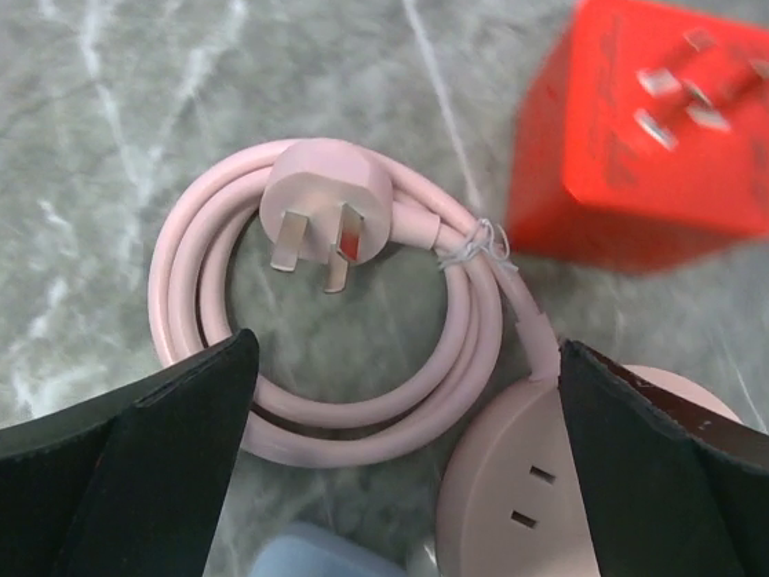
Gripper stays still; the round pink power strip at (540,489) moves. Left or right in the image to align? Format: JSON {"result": "left"}
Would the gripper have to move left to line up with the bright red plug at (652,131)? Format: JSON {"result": false}
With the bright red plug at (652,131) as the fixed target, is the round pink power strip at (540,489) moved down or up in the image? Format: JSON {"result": "up"}
